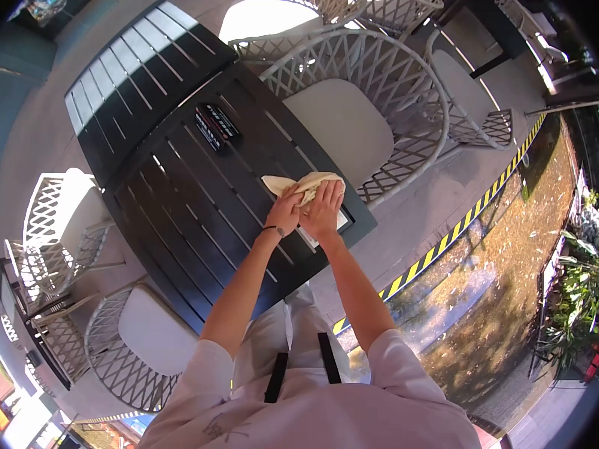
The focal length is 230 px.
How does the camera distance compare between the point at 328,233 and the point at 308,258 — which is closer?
the point at 328,233

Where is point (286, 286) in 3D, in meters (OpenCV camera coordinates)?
(-0.037, 0.179, 0.645)

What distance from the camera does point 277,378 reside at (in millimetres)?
471

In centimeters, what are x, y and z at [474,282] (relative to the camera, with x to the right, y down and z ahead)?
(161.8, 51.6, 160.8)

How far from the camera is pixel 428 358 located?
1645 millimetres

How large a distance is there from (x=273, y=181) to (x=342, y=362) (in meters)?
0.548

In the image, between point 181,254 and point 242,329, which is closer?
point 242,329

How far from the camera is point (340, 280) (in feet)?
1.500

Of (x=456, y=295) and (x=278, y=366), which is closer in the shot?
(x=278, y=366)

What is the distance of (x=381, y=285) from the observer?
1413 mm

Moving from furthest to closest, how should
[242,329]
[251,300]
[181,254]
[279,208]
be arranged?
[181,254] → [279,208] → [251,300] → [242,329]

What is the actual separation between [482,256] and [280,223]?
6.812 feet

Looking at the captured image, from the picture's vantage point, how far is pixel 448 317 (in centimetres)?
161.6

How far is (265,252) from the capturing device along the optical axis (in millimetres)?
450

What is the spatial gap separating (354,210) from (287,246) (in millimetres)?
214

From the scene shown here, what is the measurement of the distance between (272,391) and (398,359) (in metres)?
0.315

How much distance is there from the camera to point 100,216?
91.1cm

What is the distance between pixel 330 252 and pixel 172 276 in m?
0.489

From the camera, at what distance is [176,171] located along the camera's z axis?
59.4 centimetres

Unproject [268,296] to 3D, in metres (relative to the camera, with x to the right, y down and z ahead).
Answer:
(-0.087, 0.207, 0.635)

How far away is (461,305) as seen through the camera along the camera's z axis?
63.08 inches

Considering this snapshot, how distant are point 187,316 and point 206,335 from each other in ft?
1.460

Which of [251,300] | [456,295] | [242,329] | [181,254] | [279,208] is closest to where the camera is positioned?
[242,329]
